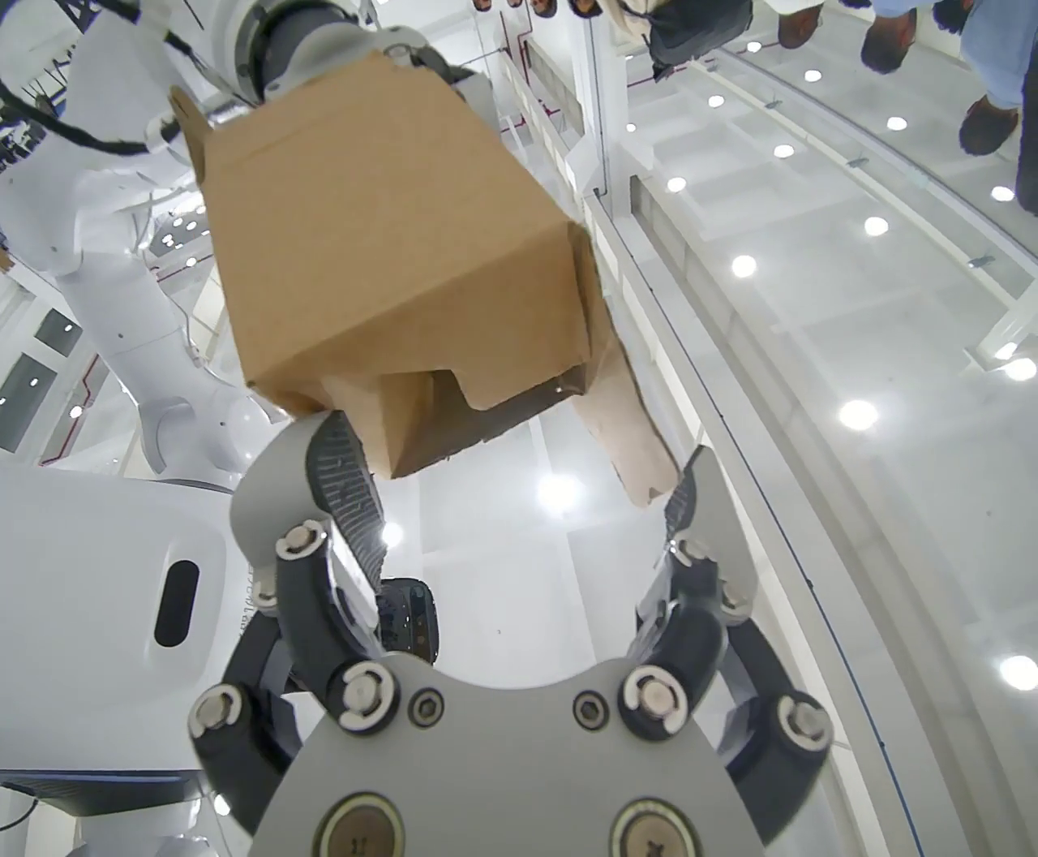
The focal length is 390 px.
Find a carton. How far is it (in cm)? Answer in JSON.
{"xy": [388, 242], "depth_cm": 8.7}
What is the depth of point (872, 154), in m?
3.392
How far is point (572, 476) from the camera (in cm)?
530.6
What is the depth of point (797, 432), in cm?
398.6
